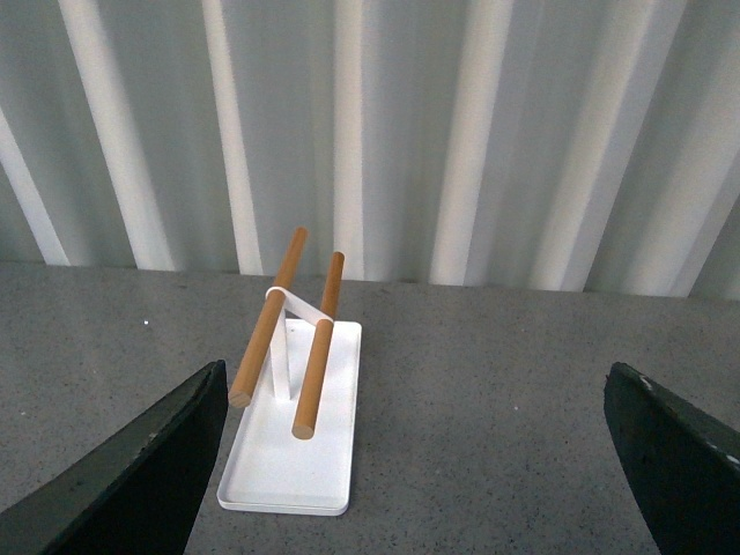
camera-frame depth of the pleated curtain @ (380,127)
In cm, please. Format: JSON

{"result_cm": 56.7}

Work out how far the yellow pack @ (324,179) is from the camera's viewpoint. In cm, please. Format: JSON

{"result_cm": null}

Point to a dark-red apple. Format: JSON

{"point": null}

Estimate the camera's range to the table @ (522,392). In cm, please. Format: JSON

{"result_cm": 50.3}

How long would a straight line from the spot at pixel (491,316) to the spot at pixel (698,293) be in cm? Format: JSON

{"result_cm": 36.0}

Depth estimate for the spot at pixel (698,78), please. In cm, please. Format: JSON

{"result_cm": 54.5}

